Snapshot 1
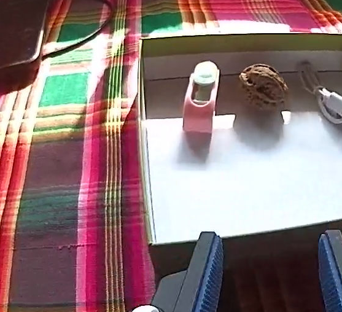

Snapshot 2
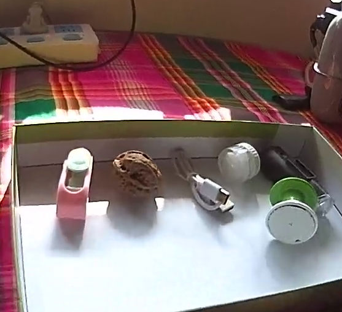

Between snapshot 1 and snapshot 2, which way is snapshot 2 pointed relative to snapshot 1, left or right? Right
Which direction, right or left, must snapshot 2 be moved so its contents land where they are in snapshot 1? Right
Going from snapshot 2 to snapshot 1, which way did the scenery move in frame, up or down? Up
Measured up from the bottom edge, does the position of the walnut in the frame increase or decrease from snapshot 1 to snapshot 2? Decrease
